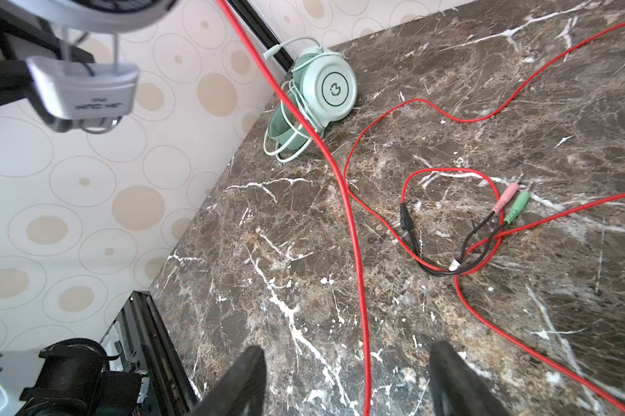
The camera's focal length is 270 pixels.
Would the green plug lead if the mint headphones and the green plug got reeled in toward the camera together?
yes
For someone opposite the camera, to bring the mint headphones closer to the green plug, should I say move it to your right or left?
left
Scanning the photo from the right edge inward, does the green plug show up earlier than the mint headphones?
yes
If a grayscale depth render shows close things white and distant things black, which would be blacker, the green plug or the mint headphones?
the mint headphones
